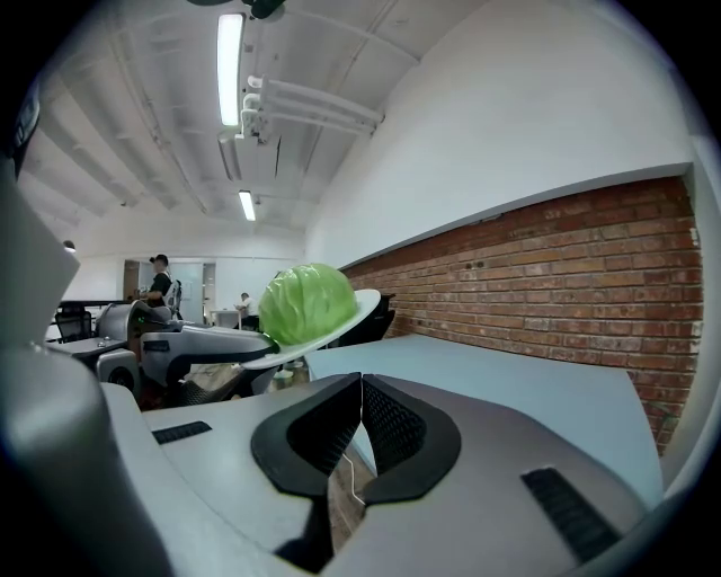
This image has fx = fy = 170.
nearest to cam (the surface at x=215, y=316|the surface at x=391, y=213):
The surface at x=391, y=213
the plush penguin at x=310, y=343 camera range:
No plush penguin in view
